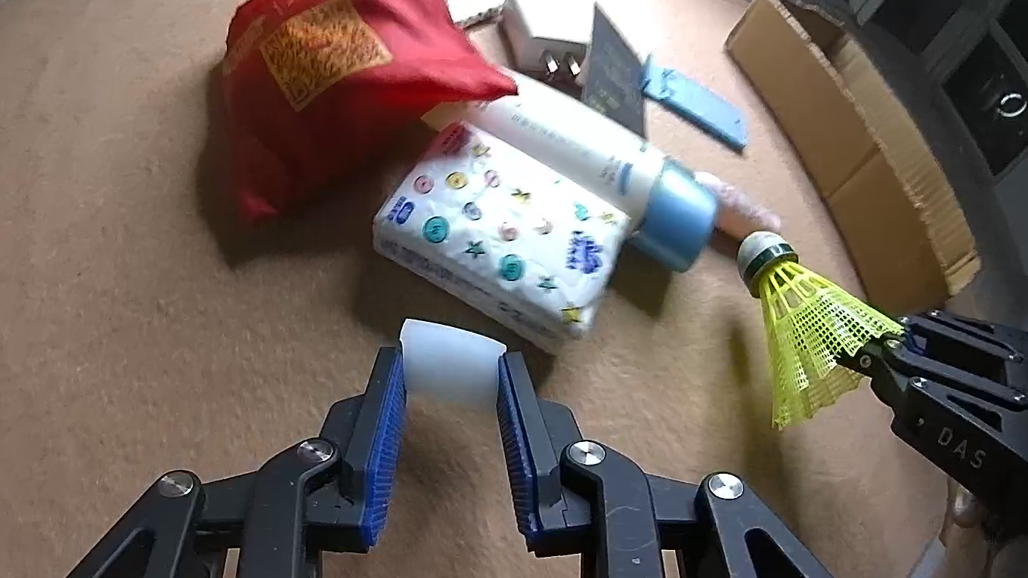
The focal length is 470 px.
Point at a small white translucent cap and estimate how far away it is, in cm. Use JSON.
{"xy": [448, 341], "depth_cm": 11.9}
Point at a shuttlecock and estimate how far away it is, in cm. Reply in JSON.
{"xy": [803, 323], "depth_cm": 12.8}
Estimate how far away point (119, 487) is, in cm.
10.3
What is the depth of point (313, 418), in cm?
12.9
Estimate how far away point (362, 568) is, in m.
0.110
